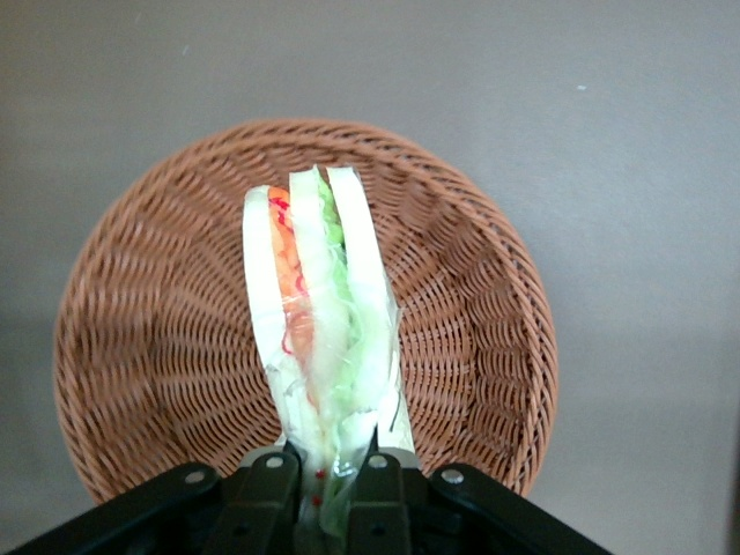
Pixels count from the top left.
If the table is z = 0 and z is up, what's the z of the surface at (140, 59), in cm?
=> 0.0cm
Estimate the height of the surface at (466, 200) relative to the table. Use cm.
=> 5.7cm
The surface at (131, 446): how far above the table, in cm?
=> 3.5cm
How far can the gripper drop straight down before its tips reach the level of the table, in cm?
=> 14.8cm
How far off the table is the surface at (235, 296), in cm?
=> 1.6cm
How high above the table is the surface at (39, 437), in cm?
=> 0.0cm
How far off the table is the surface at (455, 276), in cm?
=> 1.6cm
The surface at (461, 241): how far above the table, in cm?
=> 4.0cm
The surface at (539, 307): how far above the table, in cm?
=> 6.0cm
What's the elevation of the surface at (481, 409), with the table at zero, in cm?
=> 2.3cm
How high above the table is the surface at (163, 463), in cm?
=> 2.4cm
